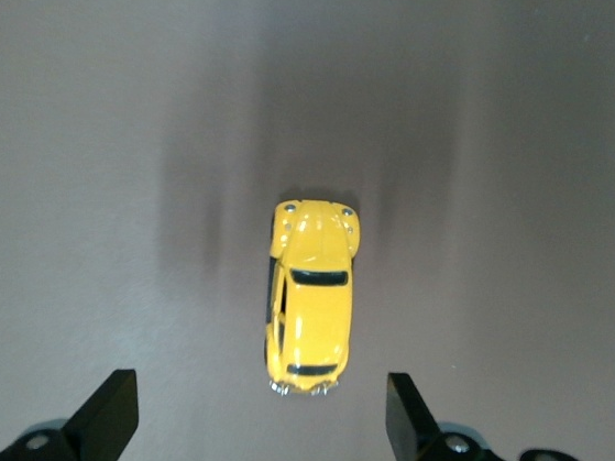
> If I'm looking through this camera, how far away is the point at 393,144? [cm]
About 24.8 centimetres.
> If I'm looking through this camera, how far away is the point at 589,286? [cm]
About 27.8 centimetres.
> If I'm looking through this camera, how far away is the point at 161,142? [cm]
About 22.9 centimetres.
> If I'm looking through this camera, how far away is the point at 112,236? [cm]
About 23.0 centimetres.
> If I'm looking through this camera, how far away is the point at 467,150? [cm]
About 25.5 centimetres.
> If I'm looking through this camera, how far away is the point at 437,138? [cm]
About 25.1 centimetres.
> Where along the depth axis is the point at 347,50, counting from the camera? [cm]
The depth is 23.8 centimetres.
